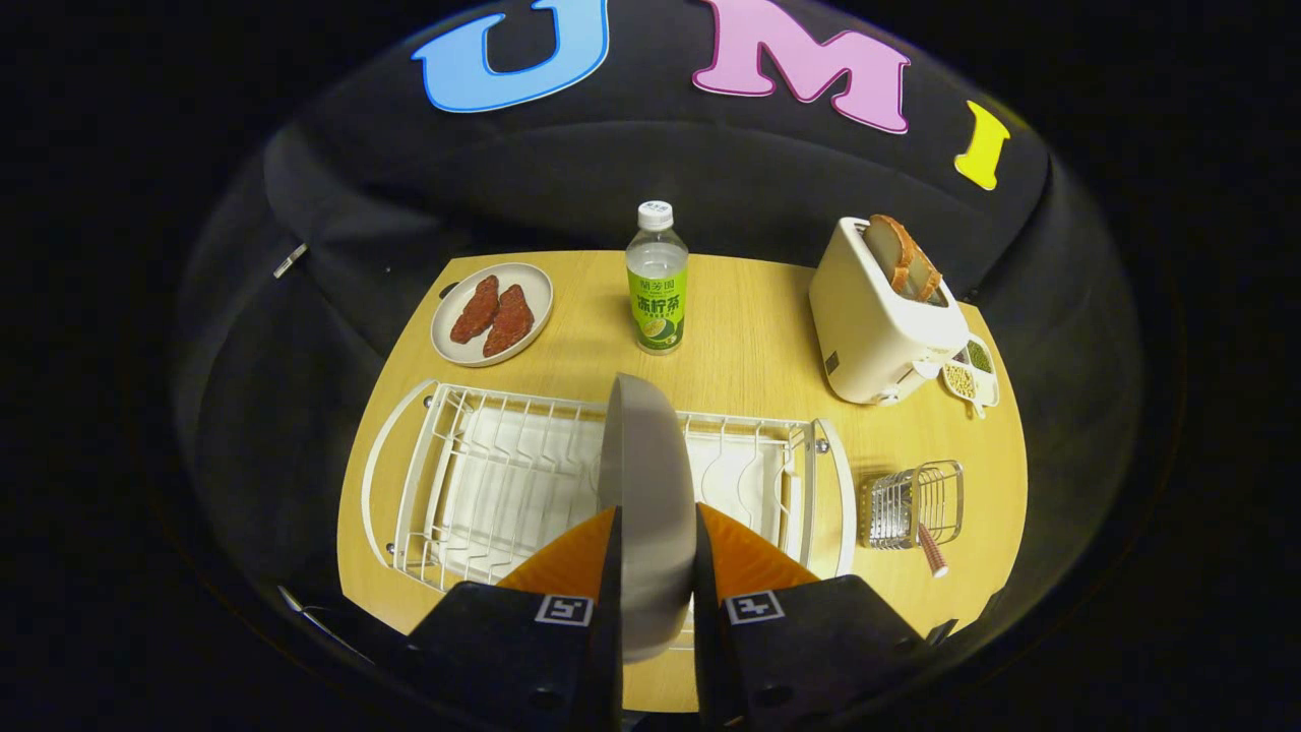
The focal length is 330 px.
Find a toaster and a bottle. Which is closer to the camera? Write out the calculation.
Toaster: at (879, 320), depth ≈ 26.0 cm
Bottle: at (657, 279), depth ≈ 29.0 cm
Comparison: 26.0 < 29.0
Closer to the camera: toaster
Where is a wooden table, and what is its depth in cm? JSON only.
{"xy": [752, 337], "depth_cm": 42.9}
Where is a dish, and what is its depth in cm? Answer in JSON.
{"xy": [493, 313], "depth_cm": 43.2}
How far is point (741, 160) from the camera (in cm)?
37.6
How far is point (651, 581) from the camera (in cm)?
8.7
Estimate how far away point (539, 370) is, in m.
0.407
